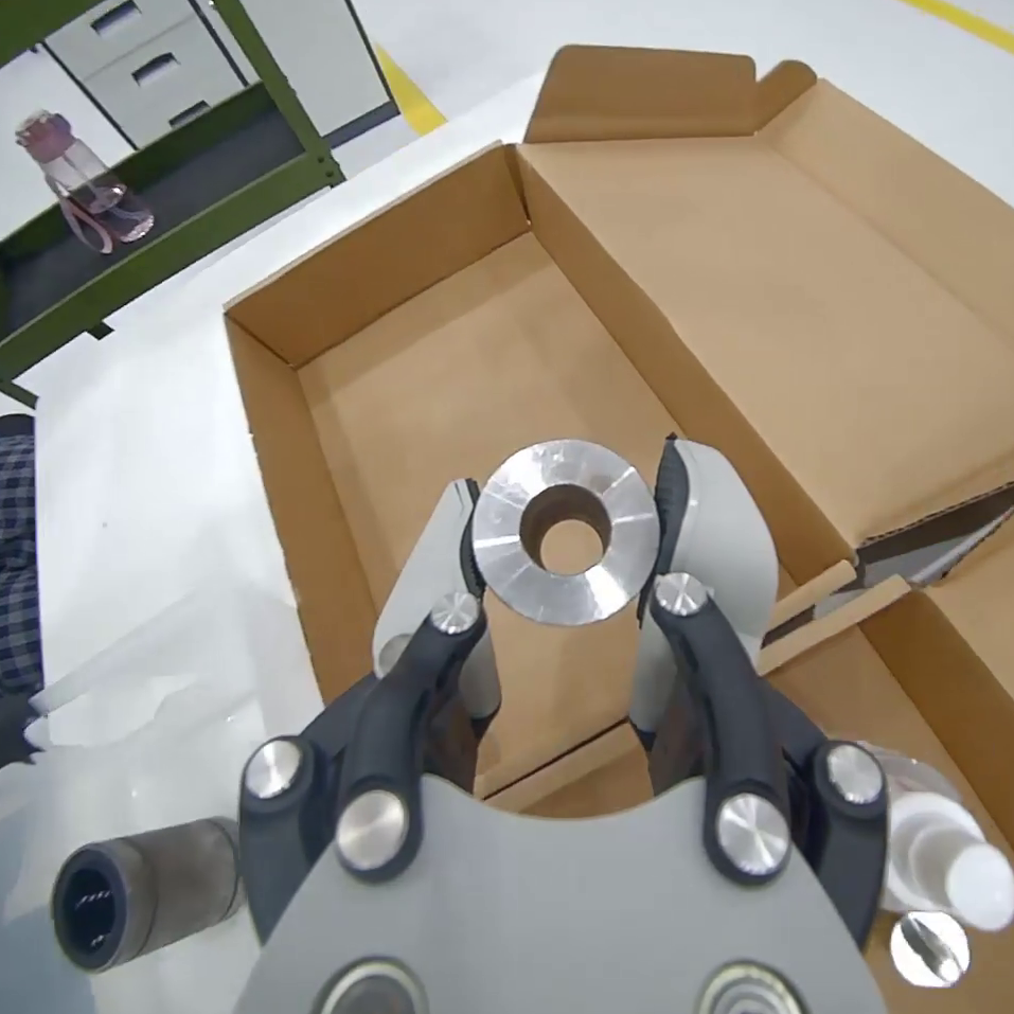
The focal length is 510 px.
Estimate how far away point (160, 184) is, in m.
0.89
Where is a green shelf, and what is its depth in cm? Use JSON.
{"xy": [135, 176], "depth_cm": 87.7}
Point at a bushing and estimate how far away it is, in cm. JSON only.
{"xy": [135, 903], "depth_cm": 19.0}
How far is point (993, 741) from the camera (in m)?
0.17
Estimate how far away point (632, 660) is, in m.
0.25
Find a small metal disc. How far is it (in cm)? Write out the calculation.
Location: (930, 947)
Edge pixels: (890, 949), (968, 949)
Apparent size = 968 - 890 = 78 px
True size ~ 2.4 cm
Distance from the camera = focal length * true size / apparent size = 510 * 2.4 / 78 = 15.7 cm
